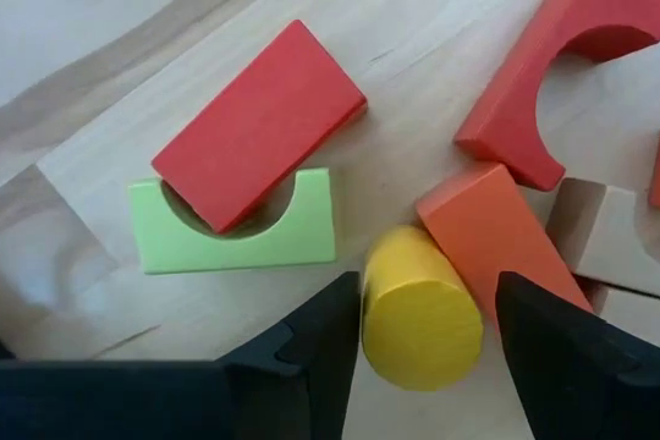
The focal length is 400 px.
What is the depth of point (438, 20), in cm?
13.6
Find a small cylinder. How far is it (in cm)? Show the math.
Pixel: (423, 309)
Edge pixels: (362, 340), (463, 284)
Apparent size = √((463 − 362)² + (340 − 284)²) = 115 px
True size ≈ 2.8 cm
Distance from the camera = focal length × true size / apparent size = 400 × 2.8 / 115 = 9.7 cm
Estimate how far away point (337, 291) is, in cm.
9.0
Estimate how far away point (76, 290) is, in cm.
15.3
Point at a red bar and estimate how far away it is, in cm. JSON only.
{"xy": [258, 122], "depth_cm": 11.2}
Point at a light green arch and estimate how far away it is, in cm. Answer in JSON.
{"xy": [237, 230], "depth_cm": 12.5}
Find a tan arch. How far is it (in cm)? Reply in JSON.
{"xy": [628, 246], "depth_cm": 12.2}
